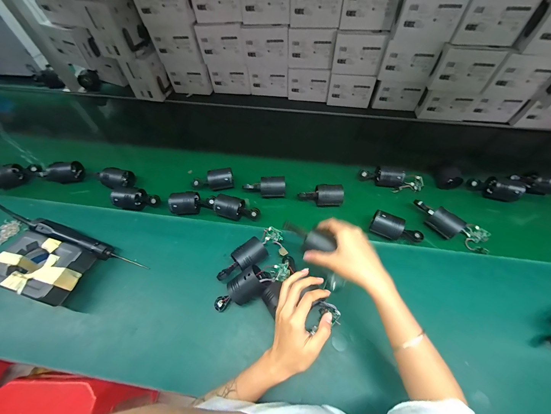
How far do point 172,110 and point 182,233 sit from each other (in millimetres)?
634

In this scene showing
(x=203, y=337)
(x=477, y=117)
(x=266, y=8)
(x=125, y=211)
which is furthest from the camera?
(x=477, y=117)

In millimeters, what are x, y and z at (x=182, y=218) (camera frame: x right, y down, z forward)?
(-247, 30, 621)

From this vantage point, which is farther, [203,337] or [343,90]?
[343,90]

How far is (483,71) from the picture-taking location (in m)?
0.670

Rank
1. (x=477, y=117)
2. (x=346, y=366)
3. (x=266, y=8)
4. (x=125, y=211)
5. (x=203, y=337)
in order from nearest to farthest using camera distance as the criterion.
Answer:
(x=346, y=366)
(x=203, y=337)
(x=125, y=211)
(x=266, y=8)
(x=477, y=117)

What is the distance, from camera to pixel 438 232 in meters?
0.586

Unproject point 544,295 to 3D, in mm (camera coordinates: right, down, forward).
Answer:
(565, 187, 490)

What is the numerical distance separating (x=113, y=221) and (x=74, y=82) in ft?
2.688

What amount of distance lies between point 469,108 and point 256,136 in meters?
0.793

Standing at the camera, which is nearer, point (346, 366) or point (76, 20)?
point (346, 366)

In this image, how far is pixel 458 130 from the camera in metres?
0.944

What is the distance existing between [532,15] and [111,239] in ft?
3.919

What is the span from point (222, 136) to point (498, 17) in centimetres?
95.7

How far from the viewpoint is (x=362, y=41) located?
0.705 m

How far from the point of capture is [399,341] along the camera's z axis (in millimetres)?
334

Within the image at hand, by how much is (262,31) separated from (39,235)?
835mm

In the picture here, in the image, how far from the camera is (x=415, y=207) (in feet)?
2.055

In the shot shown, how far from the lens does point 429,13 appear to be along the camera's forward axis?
2.021 feet

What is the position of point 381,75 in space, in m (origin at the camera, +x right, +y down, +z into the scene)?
(0.351, -0.433, 0.773)

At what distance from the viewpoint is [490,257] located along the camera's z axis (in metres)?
0.538

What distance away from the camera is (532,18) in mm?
589

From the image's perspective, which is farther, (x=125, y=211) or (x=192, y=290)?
(x=125, y=211)
